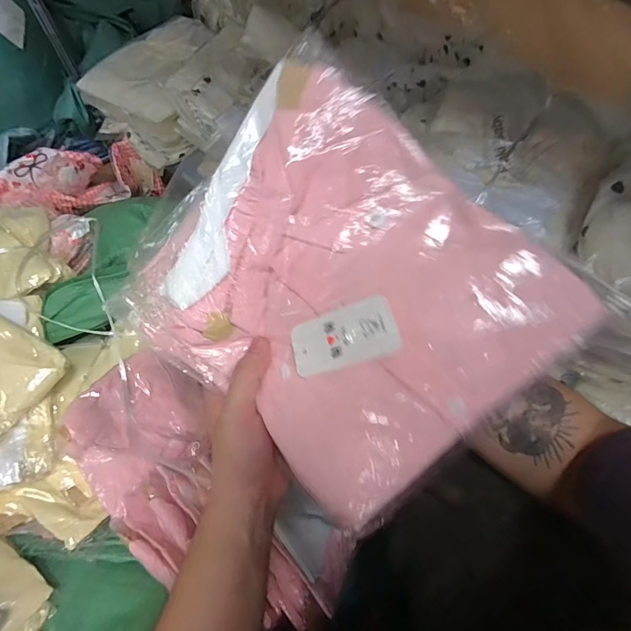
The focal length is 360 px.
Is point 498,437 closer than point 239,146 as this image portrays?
No

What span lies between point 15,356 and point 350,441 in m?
0.487

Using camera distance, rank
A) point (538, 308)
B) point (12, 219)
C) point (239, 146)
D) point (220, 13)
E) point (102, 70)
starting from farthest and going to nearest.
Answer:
point (220, 13), point (102, 70), point (12, 219), point (239, 146), point (538, 308)

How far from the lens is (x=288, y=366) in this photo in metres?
0.268

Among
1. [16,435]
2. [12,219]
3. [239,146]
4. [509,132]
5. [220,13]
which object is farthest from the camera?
[220,13]

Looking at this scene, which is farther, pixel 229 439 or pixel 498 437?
pixel 498 437

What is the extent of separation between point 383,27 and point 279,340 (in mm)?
696

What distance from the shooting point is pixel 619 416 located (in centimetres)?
51.4

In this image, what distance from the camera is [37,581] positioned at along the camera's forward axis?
421 millimetres

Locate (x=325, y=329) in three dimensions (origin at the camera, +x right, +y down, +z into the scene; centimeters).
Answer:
(0.7, 1.0, 25.5)

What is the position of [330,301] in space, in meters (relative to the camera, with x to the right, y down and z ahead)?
(0.010, -0.010, 0.256)

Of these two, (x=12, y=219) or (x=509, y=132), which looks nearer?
(x=509, y=132)

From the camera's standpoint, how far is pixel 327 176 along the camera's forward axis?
24.6cm

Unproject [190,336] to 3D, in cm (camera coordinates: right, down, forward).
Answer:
(-9.3, 1.6, 26.8)

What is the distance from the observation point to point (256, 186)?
0.248 metres

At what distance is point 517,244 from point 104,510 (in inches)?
22.73

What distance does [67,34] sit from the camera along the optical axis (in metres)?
0.949

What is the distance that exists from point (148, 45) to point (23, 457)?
2.778 feet

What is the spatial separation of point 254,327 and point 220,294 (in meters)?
0.036

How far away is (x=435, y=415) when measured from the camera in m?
0.224

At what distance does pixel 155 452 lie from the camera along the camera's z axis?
1.750ft

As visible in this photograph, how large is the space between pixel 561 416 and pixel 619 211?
0.708 feet

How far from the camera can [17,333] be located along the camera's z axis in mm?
495
